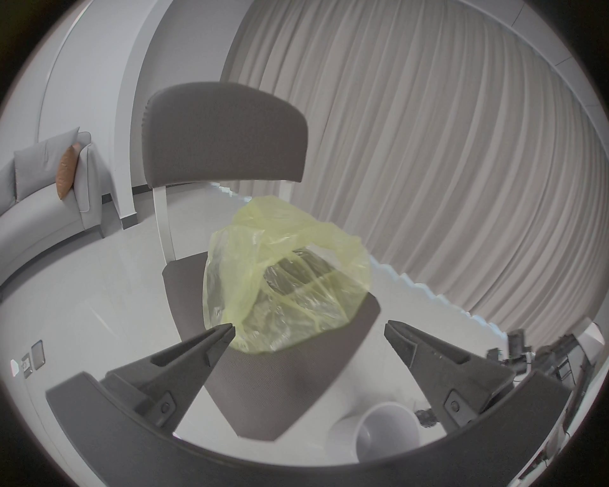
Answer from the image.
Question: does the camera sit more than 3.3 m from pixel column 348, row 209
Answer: No.

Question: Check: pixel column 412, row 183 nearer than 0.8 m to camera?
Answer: No.

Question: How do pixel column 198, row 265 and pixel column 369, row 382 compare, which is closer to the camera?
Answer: Pixel column 198, row 265.

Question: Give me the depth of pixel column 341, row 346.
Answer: Approximately 0.253 m.

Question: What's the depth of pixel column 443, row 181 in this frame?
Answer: Approximately 0.939 m.

